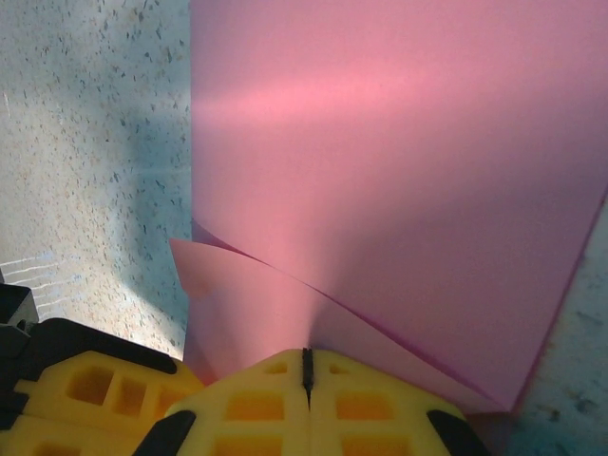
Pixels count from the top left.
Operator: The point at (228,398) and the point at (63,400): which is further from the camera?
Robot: the point at (63,400)
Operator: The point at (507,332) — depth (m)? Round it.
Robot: 0.06 m
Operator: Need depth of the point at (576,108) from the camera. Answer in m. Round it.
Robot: 0.05 m
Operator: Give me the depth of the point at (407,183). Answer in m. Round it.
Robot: 0.07 m
